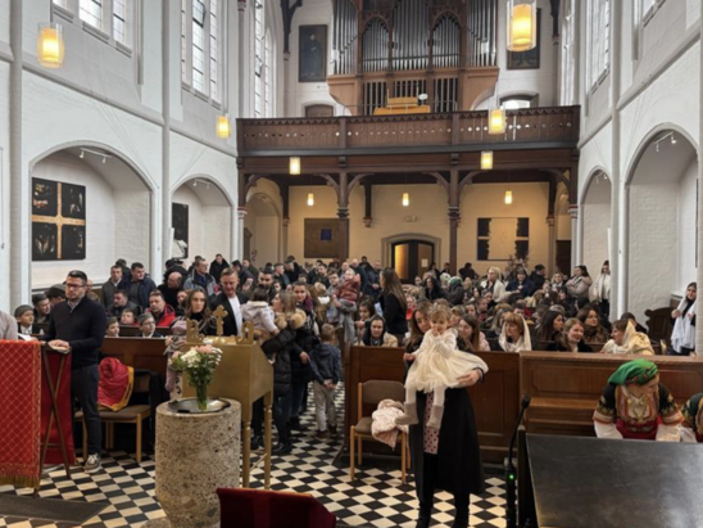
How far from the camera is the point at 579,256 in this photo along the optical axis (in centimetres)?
1508

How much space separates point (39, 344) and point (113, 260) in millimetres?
8992

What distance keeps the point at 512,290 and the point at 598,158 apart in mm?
3227

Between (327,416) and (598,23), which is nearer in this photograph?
(327,416)

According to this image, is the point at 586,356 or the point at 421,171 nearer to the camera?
the point at 586,356

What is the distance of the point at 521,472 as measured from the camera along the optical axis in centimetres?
305

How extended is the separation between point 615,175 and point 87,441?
9.76m

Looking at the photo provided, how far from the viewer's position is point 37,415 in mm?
4673

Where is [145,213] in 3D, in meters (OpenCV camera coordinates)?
(-4.32, -1.05, 12.77)

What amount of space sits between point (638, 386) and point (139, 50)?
1107 cm

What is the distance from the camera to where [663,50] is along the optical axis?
29.3 ft

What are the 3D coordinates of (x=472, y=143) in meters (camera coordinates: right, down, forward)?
(3.10, -3.10, 15.87)

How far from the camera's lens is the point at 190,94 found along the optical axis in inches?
558

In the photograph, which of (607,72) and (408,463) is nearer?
(408,463)

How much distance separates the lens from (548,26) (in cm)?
1905

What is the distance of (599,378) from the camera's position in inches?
203

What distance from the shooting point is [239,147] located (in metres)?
16.7

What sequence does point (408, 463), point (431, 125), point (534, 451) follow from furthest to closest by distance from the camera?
point (431, 125) > point (408, 463) > point (534, 451)

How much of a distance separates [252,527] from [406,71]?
59.7 feet

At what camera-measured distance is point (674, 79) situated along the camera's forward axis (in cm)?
851

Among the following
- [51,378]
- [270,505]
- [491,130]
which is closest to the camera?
[270,505]

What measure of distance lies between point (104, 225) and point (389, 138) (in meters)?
7.53

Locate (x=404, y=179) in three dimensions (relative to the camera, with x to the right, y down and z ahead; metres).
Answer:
(1.69, -2.71, 19.71)
